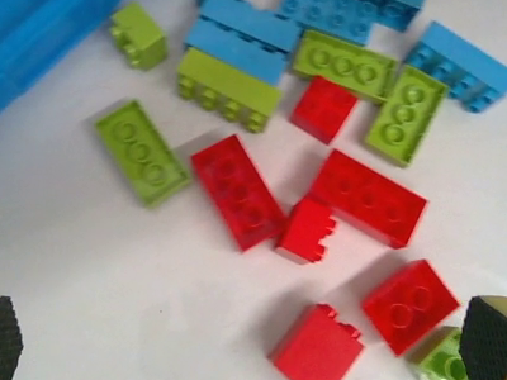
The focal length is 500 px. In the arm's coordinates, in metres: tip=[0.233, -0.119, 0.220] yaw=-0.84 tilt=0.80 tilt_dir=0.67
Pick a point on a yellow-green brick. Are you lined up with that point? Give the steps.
Yellow-green brick: pixel (156, 175)
Going straight down, the gripper lands at: (217, 321)
Offset right in the image ~ -0.036 m
Offset up in the image ~ 0.084 m
Image right, in the arm's axes = (cos(yaw), sin(yaw)) = (cos(-0.84), sin(-0.84)) = (0.667, -0.745)
Image up, in the arm's axes = (-sin(yaw), cos(yaw)) = (0.745, 0.667)
Move = offset right * image right + offset up * image up = -0.036 * (0.667, -0.745) + 0.084 * (0.745, 0.667) = (0.039, 0.083) m
New position = tip + move = (0.233, -0.119) + (0.039, 0.083) = (0.272, -0.036) m
Length of the move = sqrt(0.039**2 + 0.083**2) = 0.092 m
Lined up (within 0.02 m)? 0.092 >= 0.02, so no
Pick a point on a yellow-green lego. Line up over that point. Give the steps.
Yellow-green lego: pixel (243, 99)
Going straight down, the gripper lands at: (217, 321)
Offset right in the image ~ 0.016 m
Offset up in the image ~ 0.124 m
Image right, in the arm's axes = (cos(yaw), sin(yaw)) = (cos(-0.84), sin(-0.84)) = (0.667, -0.745)
Image up, in the arm's axes = (-sin(yaw), cos(yaw)) = (0.745, 0.667)
Move = offset right * image right + offset up * image up = 0.016 * (0.667, -0.745) + 0.124 * (0.745, 0.667) = (0.103, 0.071) m
New position = tip + move = (0.233, -0.119) + (0.103, 0.071) = (0.336, -0.048) m
Length of the move = sqrt(0.103**2 + 0.071**2) = 0.125 m
Lined up to begin with (within 0.02 m)? 0.125 >= 0.02, so no
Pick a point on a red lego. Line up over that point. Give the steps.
Red lego: pixel (255, 219)
Going straight down, the gripper lands at: (217, 321)
Offset right in the image ~ 0.021 m
Offset up in the image ~ 0.055 m
Image right, in the arm's axes = (cos(yaw), sin(yaw)) = (cos(-0.84), sin(-0.84)) = (0.667, -0.745)
Image up, in the arm's axes = (-sin(yaw), cos(yaw)) = (0.745, 0.667)
Move = offset right * image right + offset up * image up = 0.021 * (0.667, -0.745) + 0.055 * (0.745, 0.667) = (0.055, 0.021) m
New position = tip + move = (0.233, -0.119) + (0.055, 0.021) = (0.288, -0.098) m
Length of the move = sqrt(0.055**2 + 0.021**2) = 0.059 m
Lined up to begin with (within 0.02 m)? 0.059 >= 0.02, so no
